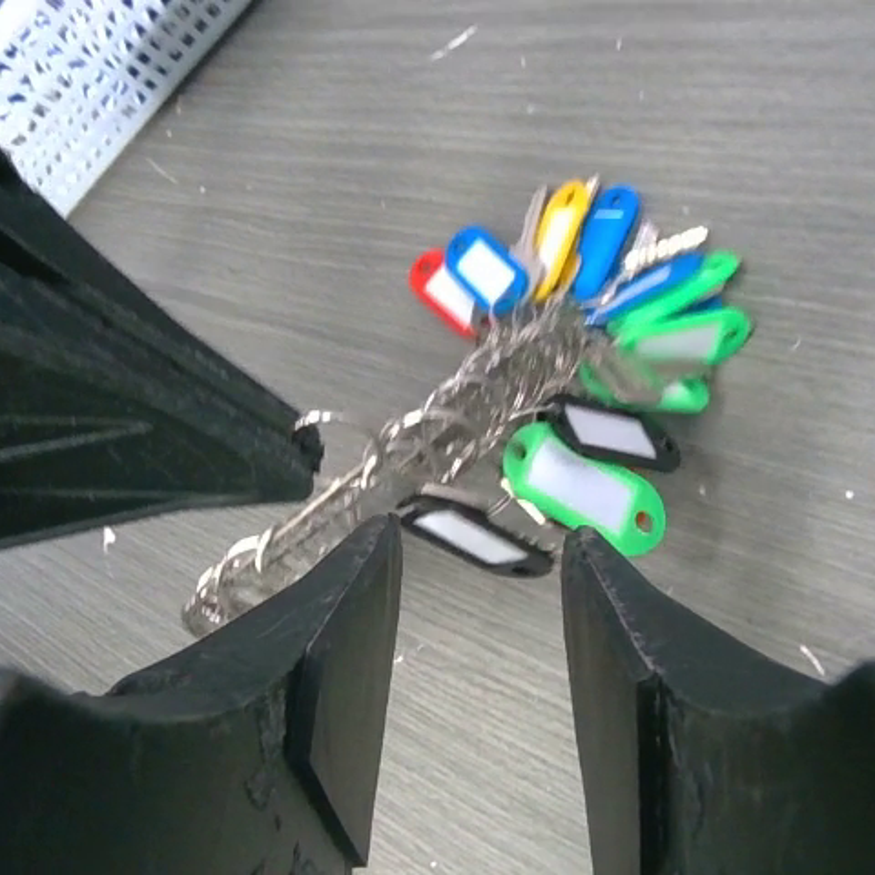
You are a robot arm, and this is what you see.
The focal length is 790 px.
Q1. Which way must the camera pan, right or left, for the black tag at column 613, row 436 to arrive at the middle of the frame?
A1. right

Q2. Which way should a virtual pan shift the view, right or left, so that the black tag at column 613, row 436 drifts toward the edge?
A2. left

